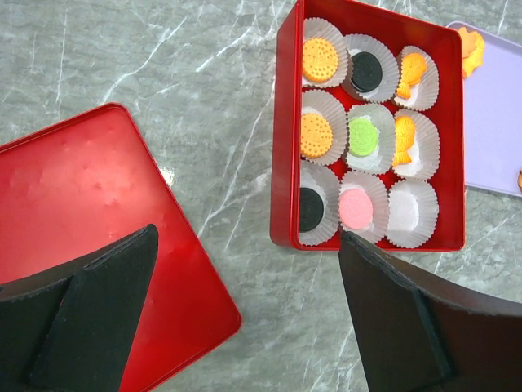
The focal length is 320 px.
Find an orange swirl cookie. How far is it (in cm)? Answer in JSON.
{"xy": [320, 53], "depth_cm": 35.3}
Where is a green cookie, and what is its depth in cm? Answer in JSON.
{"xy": [363, 134], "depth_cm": 36.8}
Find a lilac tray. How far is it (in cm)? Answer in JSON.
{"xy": [492, 101], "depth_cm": 44.8}
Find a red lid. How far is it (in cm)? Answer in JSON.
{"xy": [82, 184], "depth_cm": 28.6}
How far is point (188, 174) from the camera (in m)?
0.317
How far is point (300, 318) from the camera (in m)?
0.342
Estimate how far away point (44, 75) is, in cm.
28.4
